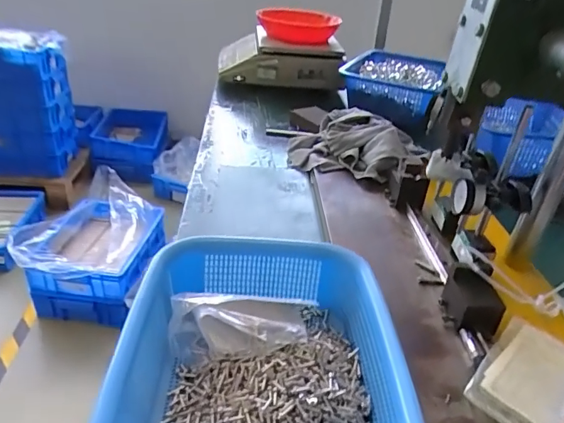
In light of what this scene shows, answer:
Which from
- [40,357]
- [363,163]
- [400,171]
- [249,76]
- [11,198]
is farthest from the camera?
[11,198]

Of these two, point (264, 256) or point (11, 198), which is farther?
point (11, 198)

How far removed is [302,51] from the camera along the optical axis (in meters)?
1.139

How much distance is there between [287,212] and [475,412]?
0.376m

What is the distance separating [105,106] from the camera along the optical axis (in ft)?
8.700

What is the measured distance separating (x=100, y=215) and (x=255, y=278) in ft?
4.887

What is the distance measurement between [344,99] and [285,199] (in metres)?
0.522

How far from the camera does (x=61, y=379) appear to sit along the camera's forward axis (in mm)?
1500

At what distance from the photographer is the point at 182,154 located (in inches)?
93.11

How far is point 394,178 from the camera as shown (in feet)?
2.261

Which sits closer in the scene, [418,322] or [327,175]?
[418,322]

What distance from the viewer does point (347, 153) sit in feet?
2.526

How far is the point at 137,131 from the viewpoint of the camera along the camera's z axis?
2628mm

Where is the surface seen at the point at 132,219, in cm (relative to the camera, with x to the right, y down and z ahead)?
(-50.0, 2.7, 161.0)

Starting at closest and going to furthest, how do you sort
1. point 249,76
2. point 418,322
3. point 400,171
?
point 418,322
point 400,171
point 249,76

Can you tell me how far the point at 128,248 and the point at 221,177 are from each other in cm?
86.2

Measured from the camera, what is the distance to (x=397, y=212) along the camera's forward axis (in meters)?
0.675

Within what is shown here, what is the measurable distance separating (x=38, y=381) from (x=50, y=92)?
4.238 ft

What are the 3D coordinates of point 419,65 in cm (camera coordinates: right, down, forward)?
(33.1, -35.3, 115.2)

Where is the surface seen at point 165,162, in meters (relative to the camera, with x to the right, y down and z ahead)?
(-0.566, -0.239, 2.349)

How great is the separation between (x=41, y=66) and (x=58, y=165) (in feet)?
1.412

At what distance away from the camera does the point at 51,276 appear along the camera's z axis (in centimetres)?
144.4

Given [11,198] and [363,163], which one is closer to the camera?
[363,163]
